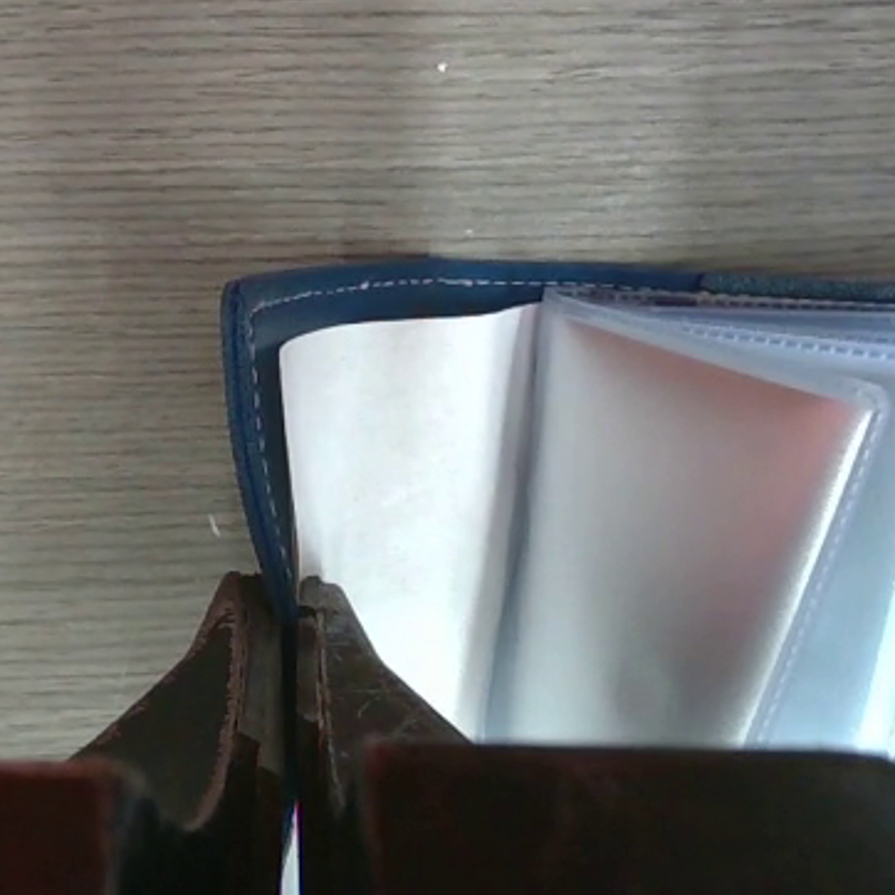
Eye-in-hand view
Q1. Does reaching the card holder at (829,352) mean moving the hand left or right?
A1. right

Q2. Along the tool's pointing axis, how far past the tip is the card holder at (829,352), in millimeters?
A2. 26

